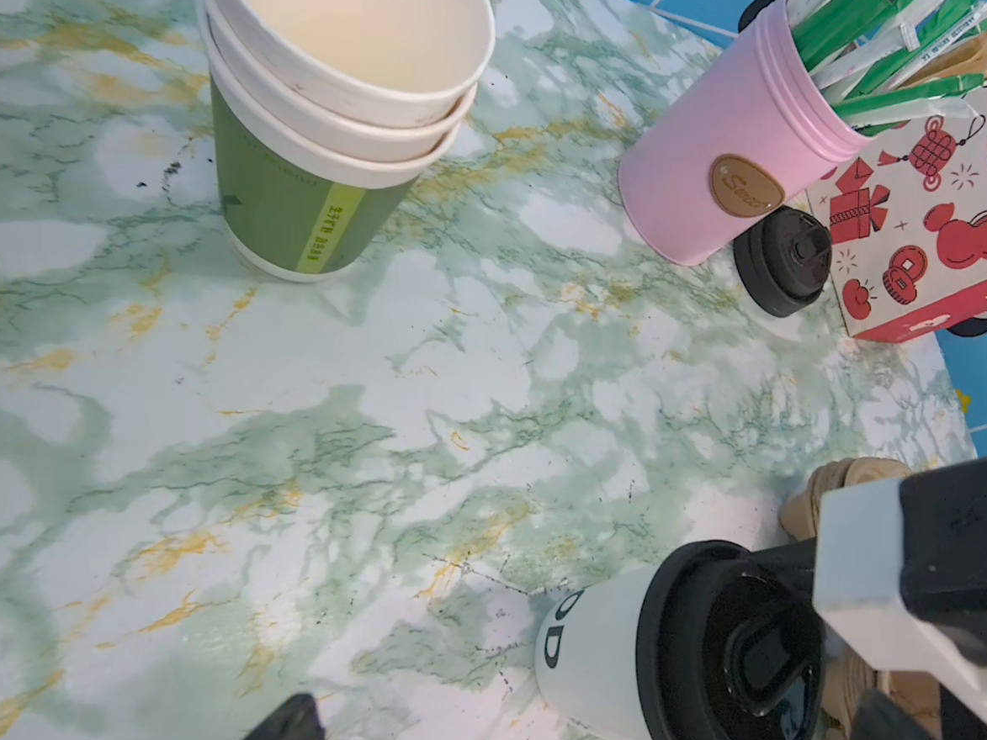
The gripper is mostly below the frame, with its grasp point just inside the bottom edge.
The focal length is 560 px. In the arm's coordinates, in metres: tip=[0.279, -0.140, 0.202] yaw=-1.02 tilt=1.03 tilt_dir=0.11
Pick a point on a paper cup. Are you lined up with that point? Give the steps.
Paper cup: pixel (594, 668)
Spot straight below the gripper: (316, 694)
Error right in the picture ≈ 0.094 m
Error up in the picture ≈ 0.009 m
Picture right, in the arm's axes = (cos(yaw), sin(yaw)) = (cos(-1.02), sin(-1.02)) = (0.523, -0.852)
Picture up, in the arm's axes = (-sin(yaw), cos(yaw)) = (0.852, 0.523)
Move = error right × picture right + error up × picture up = 0.094 × (0.523, -0.852) + 0.009 × (0.852, 0.523) = (0.057, -0.075) m
New position = tip + move = (0.279, -0.140) + (0.057, -0.075) = (0.336, -0.215) m
Distance to move = √(0.057² + (-0.075)²) = 0.094 m
Lined up (within 0.02 m)? 0.094 ≥ 0.02, so no
